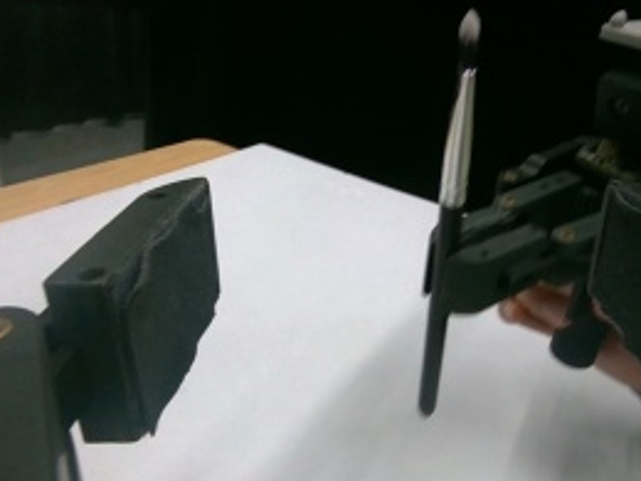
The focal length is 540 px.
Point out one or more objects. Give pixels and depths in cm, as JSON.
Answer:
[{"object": "brush", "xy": [449, 220], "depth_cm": 16.6}]

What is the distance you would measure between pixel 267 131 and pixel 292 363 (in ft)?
3.80

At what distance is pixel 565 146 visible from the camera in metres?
0.24

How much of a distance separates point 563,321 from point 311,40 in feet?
3.73

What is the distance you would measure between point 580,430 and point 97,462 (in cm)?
26.8

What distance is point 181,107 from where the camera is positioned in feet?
4.99

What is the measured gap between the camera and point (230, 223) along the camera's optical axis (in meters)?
0.50

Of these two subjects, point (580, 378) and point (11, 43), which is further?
point (11, 43)

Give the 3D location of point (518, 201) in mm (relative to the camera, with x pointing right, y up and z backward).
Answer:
(79, 16, -207)

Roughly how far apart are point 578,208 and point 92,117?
8.651ft

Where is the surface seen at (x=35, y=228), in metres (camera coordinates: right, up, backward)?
(-0.224, 0.010, -0.442)

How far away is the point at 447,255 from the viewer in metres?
0.17

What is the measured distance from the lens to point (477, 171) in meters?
1.08

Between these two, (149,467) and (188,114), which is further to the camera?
(188,114)

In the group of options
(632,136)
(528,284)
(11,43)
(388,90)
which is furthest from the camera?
(11,43)

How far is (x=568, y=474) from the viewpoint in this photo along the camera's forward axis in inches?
11.11

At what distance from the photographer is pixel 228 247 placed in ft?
1.50

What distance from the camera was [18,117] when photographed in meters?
2.27
